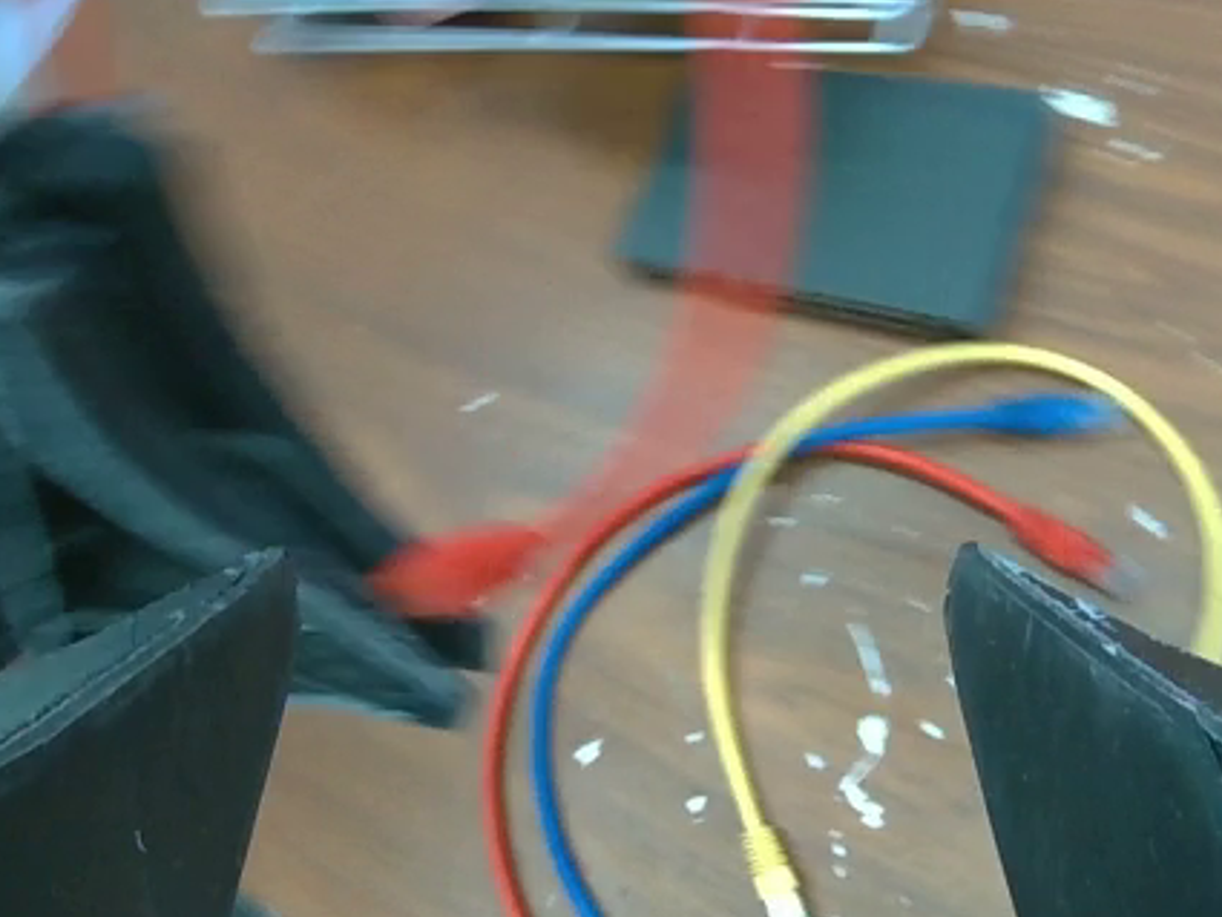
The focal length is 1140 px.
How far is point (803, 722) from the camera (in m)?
0.404
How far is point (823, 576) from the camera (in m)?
0.421
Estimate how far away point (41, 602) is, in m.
0.203
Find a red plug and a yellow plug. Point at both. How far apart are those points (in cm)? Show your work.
Red plug: at (1053, 541), depth ≈ 38.4 cm
Yellow plug: at (766, 858), depth ≈ 38.5 cm
Difference across the image ≈ 14.6 cm
Depth difference = 38.5 − 38.4 = 0.1 cm
Distance = √(difference across the image² + depth difference²) = √(14.6² + 0.1²) = 14.6 cm
